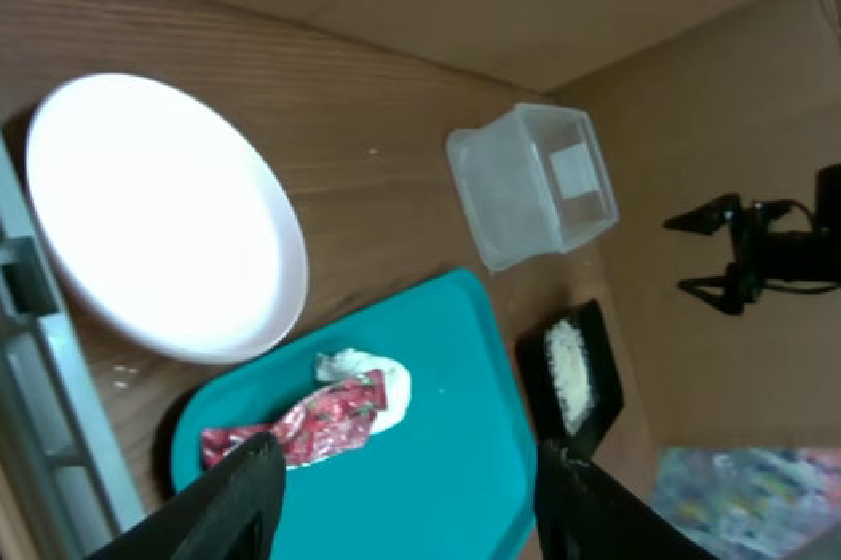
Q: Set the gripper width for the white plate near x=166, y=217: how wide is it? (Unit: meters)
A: 0.190
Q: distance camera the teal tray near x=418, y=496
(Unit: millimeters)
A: 457
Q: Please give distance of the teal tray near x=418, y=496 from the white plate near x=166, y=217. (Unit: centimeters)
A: 31.1
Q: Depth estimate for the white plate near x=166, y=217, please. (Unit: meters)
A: 0.333
